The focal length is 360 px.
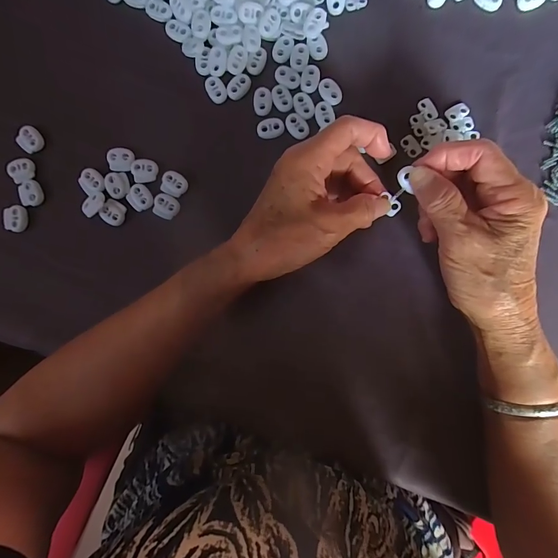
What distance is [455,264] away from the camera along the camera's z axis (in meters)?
0.232

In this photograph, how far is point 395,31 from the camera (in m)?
0.299

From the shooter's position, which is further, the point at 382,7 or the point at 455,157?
the point at 382,7

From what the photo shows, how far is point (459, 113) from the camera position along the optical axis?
294 mm

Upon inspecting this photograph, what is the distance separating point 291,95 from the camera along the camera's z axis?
0.296 metres

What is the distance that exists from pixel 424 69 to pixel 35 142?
334 mm

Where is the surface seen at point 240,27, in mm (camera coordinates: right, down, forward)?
(-31, -204, 289)

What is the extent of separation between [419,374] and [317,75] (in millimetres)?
262

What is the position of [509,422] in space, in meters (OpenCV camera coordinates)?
(0.161, 0.100, 0.249)

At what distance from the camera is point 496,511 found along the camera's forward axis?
273 millimetres

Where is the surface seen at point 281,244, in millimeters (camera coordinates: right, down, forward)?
(2, -22, 226)

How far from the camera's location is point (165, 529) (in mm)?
203

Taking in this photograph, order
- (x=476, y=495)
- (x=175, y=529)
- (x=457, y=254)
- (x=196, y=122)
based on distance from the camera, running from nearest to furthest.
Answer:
(x=175, y=529)
(x=457, y=254)
(x=476, y=495)
(x=196, y=122)

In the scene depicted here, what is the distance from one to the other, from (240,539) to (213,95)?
0.317m

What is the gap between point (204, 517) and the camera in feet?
0.699

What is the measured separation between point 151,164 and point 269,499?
269mm

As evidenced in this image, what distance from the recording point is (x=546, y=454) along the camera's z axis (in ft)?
0.773

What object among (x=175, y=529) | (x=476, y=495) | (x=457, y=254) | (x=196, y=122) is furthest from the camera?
(x=196, y=122)

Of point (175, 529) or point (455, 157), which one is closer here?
point (175, 529)

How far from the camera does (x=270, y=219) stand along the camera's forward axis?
0.228 m

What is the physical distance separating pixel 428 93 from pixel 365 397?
0.850 ft

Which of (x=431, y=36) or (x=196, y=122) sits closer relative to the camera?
(x=431, y=36)

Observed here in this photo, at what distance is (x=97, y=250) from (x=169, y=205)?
12.2 cm
